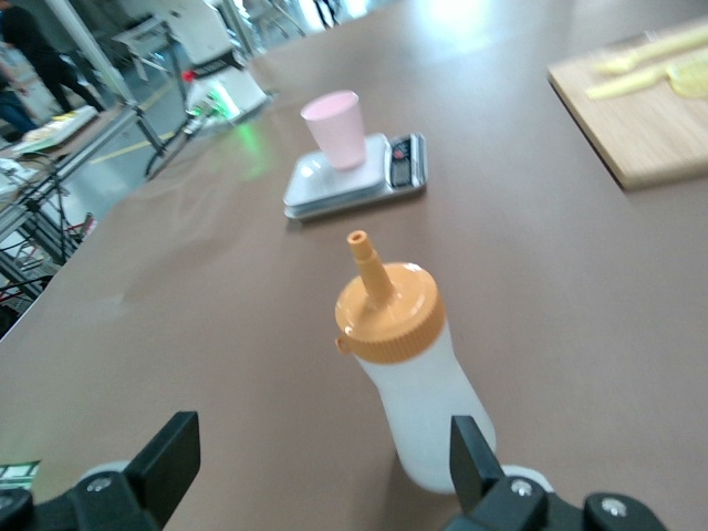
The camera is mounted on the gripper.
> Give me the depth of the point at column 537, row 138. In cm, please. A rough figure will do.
56
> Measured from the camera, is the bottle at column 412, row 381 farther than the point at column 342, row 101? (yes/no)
No.
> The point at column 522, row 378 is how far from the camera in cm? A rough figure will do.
33
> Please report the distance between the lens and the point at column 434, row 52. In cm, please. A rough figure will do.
96
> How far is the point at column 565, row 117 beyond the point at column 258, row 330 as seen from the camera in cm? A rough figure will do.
11
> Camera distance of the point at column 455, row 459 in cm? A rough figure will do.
14
